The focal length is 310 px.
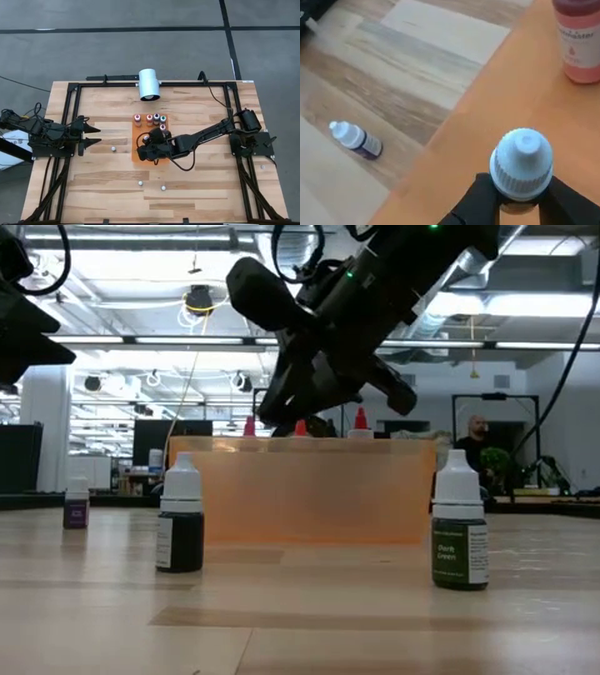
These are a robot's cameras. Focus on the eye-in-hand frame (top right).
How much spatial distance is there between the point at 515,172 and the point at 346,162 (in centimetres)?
22.7

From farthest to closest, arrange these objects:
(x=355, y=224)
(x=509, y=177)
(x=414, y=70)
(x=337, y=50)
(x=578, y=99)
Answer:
(x=337, y=50) → (x=414, y=70) → (x=355, y=224) → (x=578, y=99) → (x=509, y=177)

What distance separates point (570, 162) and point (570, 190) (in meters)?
0.118

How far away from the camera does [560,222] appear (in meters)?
0.074

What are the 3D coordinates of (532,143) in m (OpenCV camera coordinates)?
(0.021, 0.008, 0.077)

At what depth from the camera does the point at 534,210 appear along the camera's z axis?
187 millimetres

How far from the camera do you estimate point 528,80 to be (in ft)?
0.792

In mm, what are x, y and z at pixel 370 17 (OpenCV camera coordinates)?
(-91, -111, 381)

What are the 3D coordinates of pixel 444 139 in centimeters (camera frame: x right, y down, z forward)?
(-0.4, 2.2, 24.6)

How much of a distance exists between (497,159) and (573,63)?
0.469 ft

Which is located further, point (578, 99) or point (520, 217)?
point (578, 99)

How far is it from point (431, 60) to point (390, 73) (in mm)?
44

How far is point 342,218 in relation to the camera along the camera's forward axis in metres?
0.248

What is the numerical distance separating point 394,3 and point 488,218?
13.74 inches

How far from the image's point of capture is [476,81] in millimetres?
262

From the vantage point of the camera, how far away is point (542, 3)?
0.278 metres

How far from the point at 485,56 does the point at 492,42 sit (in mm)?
16

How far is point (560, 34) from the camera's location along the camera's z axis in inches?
7.46

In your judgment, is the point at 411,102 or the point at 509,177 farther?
the point at 411,102

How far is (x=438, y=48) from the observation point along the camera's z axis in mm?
303

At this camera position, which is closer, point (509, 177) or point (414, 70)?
point (509, 177)

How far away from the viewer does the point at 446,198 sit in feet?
0.717

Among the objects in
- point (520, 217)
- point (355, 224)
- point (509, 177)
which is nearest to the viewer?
point (509, 177)
